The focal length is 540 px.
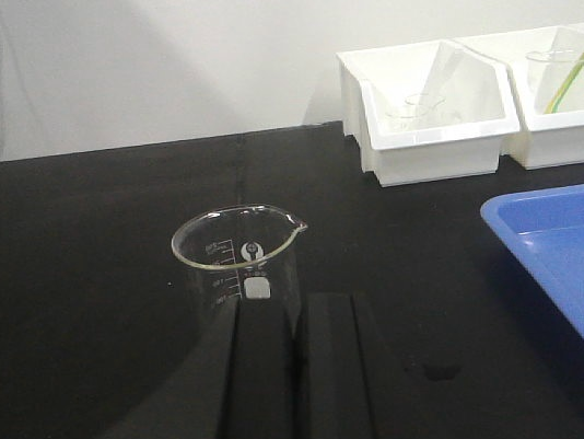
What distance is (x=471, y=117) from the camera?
61.3 cm

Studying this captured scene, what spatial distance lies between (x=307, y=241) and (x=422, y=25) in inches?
17.30

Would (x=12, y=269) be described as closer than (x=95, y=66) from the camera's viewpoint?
Yes

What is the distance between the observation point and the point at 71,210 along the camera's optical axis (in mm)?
629

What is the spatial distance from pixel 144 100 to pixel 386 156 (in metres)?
0.403

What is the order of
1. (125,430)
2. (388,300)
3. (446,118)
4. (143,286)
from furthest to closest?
(446,118)
(143,286)
(388,300)
(125,430)

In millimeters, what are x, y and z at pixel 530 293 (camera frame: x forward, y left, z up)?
(402, -176, -55)

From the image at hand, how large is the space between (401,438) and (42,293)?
46.6cm

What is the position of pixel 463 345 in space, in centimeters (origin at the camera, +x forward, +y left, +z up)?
(36.4, -11.4, -8.3)

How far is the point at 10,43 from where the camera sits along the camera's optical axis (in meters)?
0.743

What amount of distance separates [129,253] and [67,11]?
0.405 m

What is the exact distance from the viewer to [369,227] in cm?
51.7

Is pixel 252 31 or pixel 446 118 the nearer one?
pixel 446 118

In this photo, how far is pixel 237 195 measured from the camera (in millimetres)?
616

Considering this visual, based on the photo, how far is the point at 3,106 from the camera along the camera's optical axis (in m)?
0.781

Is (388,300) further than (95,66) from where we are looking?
No

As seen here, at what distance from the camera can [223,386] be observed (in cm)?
8.2

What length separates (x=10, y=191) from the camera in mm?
704

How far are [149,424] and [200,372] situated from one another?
15 mm

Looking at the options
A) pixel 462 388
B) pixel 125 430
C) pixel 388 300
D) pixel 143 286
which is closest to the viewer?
pixel 125 430

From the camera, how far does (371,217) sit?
53.5cm

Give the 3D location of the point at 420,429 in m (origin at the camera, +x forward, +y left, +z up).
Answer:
(0.076, -0.018, -0.029)

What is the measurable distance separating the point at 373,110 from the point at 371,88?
0.025 metres
